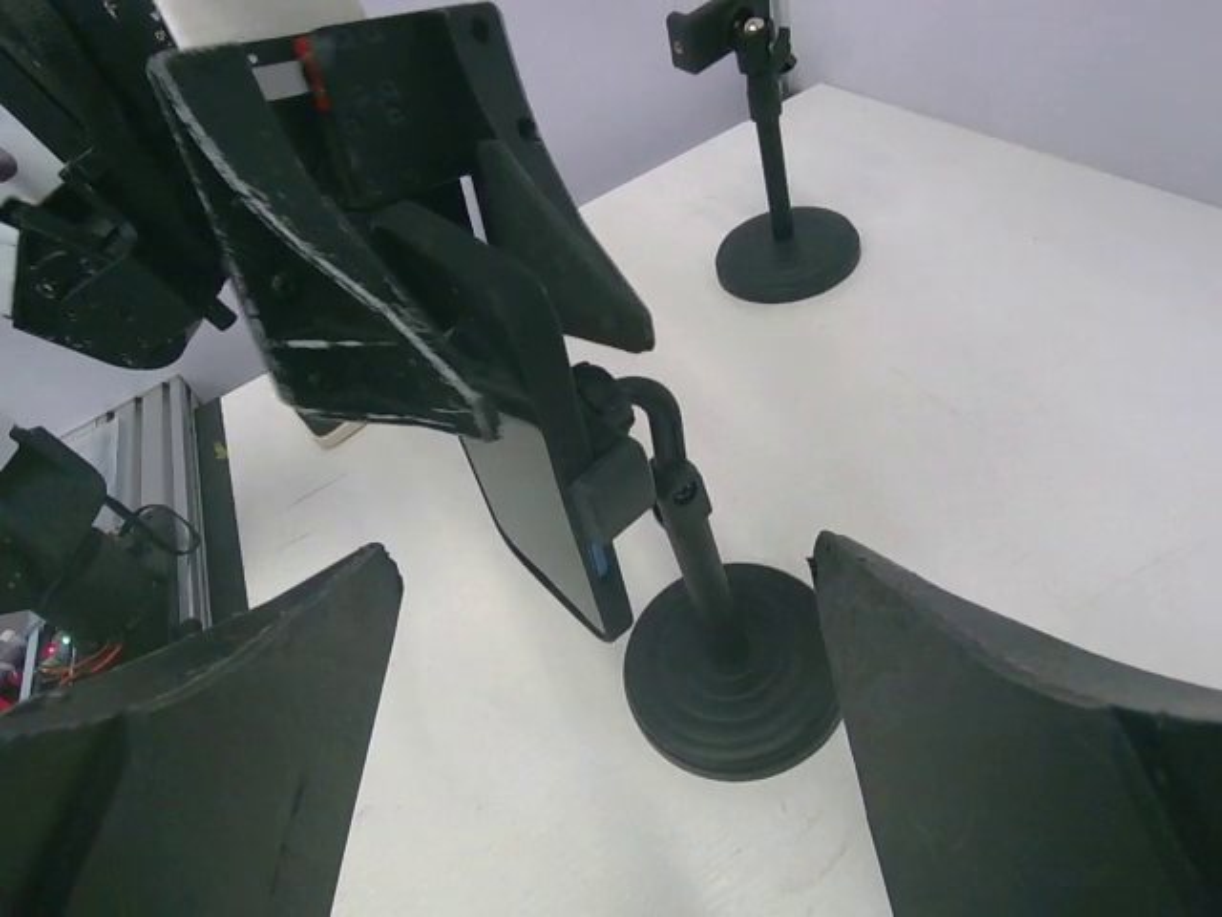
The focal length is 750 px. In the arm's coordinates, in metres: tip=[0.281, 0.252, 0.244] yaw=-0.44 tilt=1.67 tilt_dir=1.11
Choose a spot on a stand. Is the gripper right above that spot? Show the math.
Stand: at (728, 677)
Going straight down, the gripper lands at: (759, 891)
Gap right in the picture ≈ -0.001 m
Gap up in the picture ≈ 0.090 m
Picture right, in the arm's axes = (cos(yaw), sin(yaw)) = (cos(-0.44), sin(-0.44)) = (0.905, -0.426)
Picture up, in the arm's axes = (-sin(yaw), cos(yaw)) = (0.426, 0.905)
Move = gap right · picture right + gap up · picture up = -0.001 · (0.905, -0.426) + 0.090 · (0.426, 0.905) = (0.037, 0.082) m
Target = tip + move = (0.281, 0.252) + (0.037, 0.082) = (0.318, 0.334) m
Length of the move = √(0.037² + 0.082²) = 0.090 m
Lined up (within 0.02 m)? 0.090 ≥ 0.02, so no
